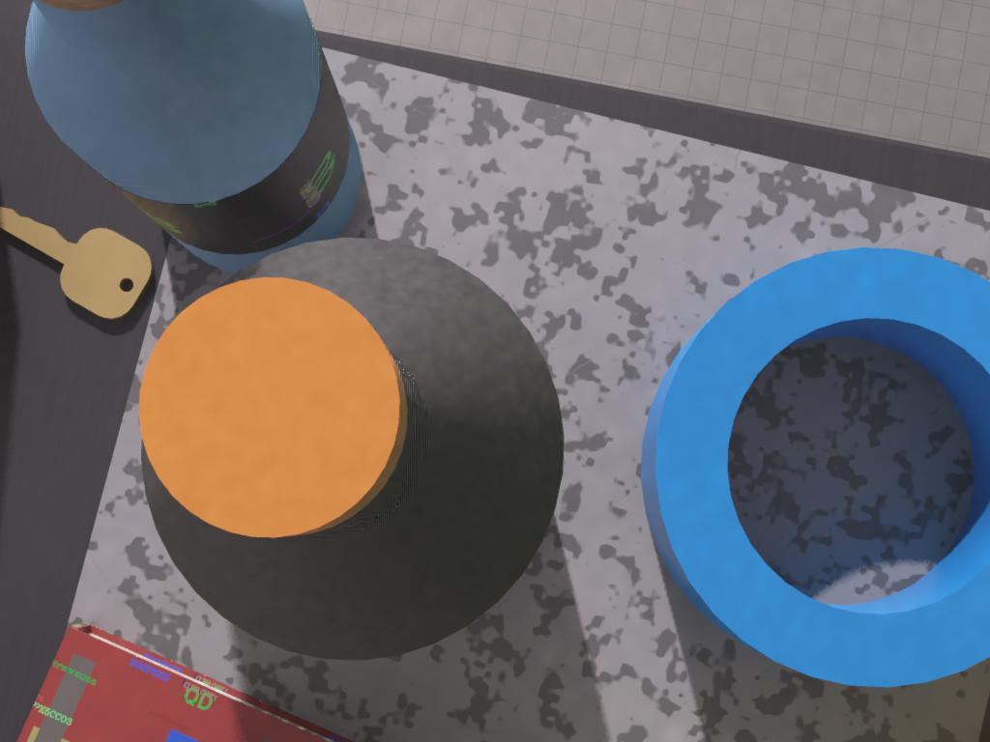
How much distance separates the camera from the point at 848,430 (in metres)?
0.505

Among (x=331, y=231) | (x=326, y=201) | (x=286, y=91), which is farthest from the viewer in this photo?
(x=331, y=231)

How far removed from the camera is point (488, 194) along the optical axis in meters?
0.511

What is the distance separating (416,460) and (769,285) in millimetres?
227

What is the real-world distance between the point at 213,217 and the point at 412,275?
0.121m

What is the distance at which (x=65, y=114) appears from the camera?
36.0cm

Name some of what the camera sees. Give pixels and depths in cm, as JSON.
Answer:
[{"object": "key", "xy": [90, 264], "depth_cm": 50.6}]

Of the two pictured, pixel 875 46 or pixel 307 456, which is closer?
pixel 307 456

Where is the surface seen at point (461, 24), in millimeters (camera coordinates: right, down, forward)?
(-25, -257, 1319)

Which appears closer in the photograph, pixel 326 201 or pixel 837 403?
pixel 326 201

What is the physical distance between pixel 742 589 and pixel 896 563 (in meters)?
0.070

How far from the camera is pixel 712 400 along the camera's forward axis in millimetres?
457

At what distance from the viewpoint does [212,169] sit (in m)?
0.369

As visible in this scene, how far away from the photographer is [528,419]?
304 mm

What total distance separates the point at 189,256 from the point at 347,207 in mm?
49

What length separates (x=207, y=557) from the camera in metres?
0.299

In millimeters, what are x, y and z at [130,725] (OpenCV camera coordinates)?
(-98, 96, 479)

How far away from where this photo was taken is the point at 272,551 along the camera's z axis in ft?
0.904
